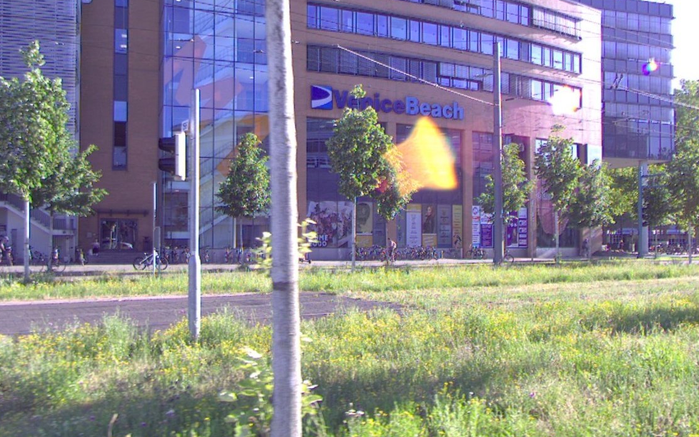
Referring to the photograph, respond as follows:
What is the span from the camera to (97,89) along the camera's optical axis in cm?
4040

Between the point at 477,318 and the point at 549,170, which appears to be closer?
the point at 477,318

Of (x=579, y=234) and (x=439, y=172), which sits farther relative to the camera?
(x=579, y=234)

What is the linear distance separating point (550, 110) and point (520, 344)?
5534 cm

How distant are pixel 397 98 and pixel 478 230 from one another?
13.3 meters

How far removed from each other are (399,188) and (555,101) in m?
28.9

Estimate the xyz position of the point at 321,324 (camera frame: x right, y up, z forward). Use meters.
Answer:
(-0.44, -1.55, 9.30)

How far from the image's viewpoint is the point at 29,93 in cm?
1663

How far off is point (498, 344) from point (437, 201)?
1769 inches

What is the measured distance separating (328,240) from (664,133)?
4447 cm

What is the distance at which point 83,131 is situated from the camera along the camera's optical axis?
3999 cm

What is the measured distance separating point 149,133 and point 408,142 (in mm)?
23136

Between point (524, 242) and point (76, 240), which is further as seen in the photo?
point (524, 242)

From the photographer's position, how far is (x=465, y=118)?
5309 centimetres

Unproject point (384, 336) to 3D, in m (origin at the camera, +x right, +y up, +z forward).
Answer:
(0.42, -1.45, 7.94)

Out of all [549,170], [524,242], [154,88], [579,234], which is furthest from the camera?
[579,234]

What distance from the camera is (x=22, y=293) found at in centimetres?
1424

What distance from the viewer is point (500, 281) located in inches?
846

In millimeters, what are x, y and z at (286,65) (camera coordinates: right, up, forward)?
(-306, 706, 2930)

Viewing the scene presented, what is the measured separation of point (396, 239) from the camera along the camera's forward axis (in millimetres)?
49836

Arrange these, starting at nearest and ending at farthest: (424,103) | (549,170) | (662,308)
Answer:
1. (662,308)
2. (549,170)
3. (424,103)

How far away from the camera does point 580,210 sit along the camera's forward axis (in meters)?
49.6

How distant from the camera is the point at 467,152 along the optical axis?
5315 cm
